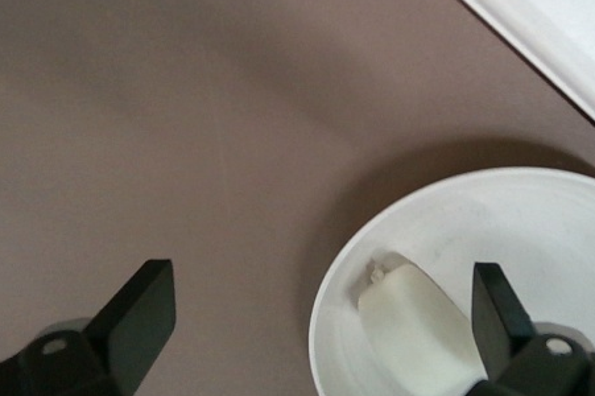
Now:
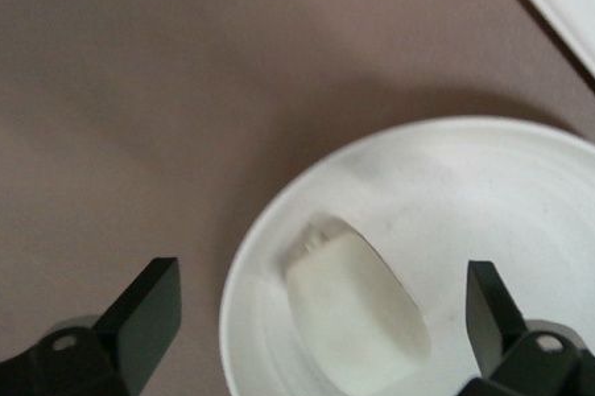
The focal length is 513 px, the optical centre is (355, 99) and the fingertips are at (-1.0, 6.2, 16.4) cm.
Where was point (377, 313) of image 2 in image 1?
[435, 328]
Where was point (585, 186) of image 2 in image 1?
out of view
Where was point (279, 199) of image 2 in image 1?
[349, 243]
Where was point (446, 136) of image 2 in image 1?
[479, 181]
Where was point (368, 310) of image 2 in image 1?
[427, 326]
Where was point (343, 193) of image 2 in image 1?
[397, 232]
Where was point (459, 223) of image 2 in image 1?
[496, 248]
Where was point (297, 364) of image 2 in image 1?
[373, 375]
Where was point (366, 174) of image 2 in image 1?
[415, 216]
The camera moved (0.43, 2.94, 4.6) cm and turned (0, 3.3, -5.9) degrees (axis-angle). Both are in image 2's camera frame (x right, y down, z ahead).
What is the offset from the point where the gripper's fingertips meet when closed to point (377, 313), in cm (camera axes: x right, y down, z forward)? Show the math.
Match in image 1: (435, 328)
Lens distortion: small
Without the rotation = (435, 328) rotated by (0, -3.3, 5.9) degrees = (381, 332)
Shift in y = 332 - 313 = 19 px
Pixels from centre = 332 - 99 = 233 px
Depth = (focal length × move down - pixels from centre × move ahead) / shift = (513 × 2.94 - 233 × 4.6) / 19 = (1508.22 - 1071.8) / 19 = 436.42 / 19 = 23.0 cm
Right of the camera = (x - centre x) × depth / focal length = (377 - 355) × 23.0 / 513 = 1.0 cm
Down from the camera = (y - centre y) × depth / focal length = (313 - 99) × 23.0 / 513 = 9.6 cm
Offset = (right, down, depth) - fingertips = (1.0, 9.6, 23.0) - (-1.0, 6.2, 16.4) = (2.0, 3.4, 6.6) cm
Between the fingers? no
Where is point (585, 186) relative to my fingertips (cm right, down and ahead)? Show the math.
Match in image 1: out of view, so can't triangulate
Depth ≈ 20.5 cm
Right of the camera = (x - centre x) × depth / focal length = (585 - 355) × 20.5 / 513 = 9.2 cm
Down from the camera = (y - centre y) × depth / focal length = (186 - 99) × 20.5 / 513 = 3.5 cm
Offset = (right, down, depth) - fingertips = (9.2, 3.5, 20.5) - (-1.0, 6.2, 16.4) = (10.2, -2.7, 4.1) cm
Between the fingers? no
